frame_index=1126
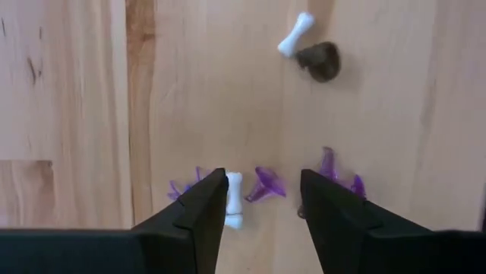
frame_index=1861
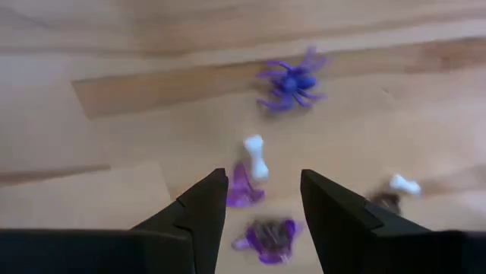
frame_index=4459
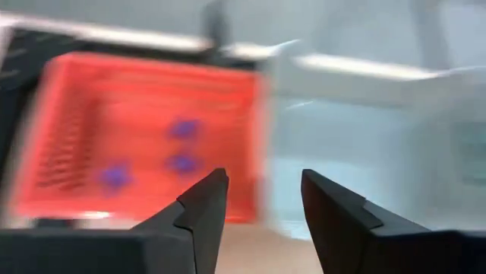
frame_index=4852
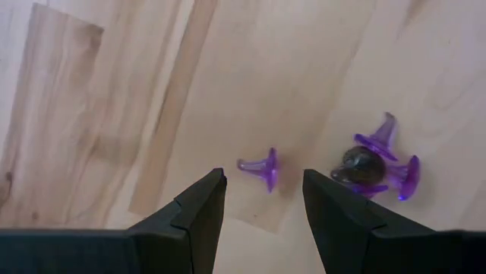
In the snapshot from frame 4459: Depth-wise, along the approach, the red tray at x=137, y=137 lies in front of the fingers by 10.6 centimeters.
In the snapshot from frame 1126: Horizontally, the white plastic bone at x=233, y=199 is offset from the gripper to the left.
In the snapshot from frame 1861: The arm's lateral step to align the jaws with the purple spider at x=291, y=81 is 1.0 centimeters to the right.
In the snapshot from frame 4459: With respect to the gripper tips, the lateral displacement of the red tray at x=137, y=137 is 10.5 centimeters to the left.
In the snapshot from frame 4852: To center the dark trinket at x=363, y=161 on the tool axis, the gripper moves 4.9 centimeters to the right and 0.3 centimeters up.
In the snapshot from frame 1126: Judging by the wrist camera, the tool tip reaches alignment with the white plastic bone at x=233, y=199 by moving down.
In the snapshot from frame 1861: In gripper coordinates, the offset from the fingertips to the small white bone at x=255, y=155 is 0.5 centimeters to the left, 0.5 centimeters up and 1.7 centimeters forward.
